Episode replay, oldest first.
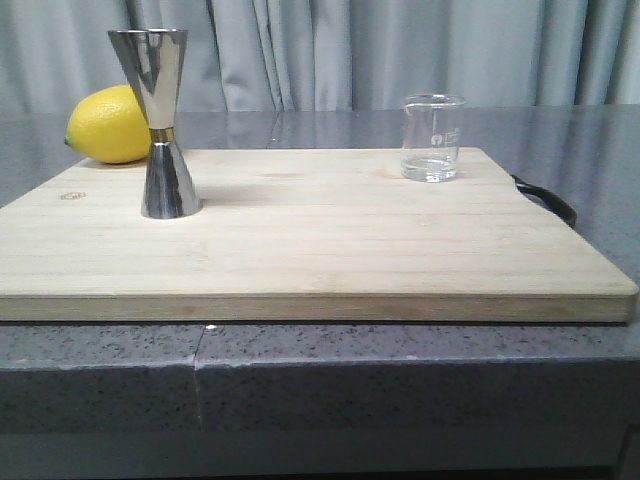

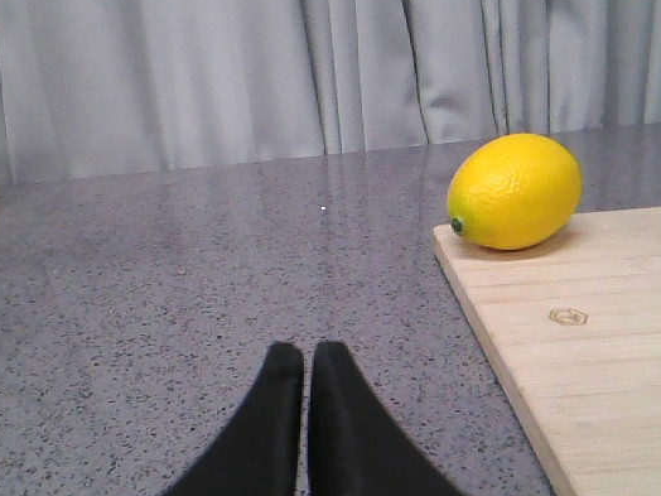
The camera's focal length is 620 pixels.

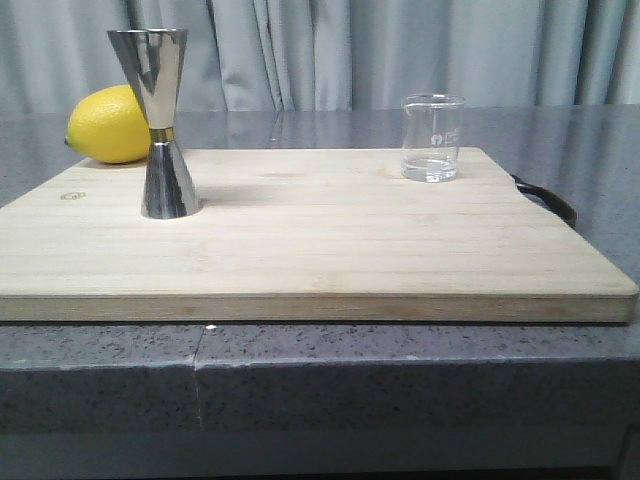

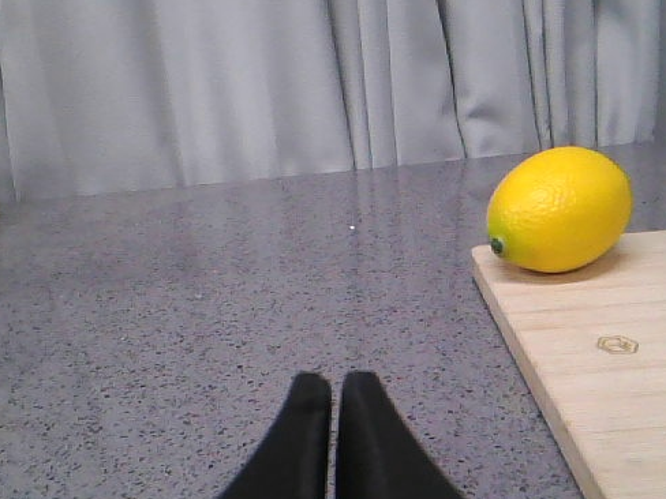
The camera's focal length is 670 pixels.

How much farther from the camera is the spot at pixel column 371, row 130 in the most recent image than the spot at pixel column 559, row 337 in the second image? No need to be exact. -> 44 centimeters
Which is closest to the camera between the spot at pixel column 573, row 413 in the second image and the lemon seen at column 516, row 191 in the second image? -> the spot at pixel column 573, row 413 in the second image
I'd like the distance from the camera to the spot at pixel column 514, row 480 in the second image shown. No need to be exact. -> about 24 centimeters
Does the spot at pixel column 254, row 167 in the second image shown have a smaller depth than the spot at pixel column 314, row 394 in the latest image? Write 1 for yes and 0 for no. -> 0
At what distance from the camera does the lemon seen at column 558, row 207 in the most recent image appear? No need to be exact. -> about 35 centimeters
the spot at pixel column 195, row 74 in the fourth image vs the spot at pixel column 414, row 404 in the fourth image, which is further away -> the spot at pixel column 195, row 74 in the fourth image
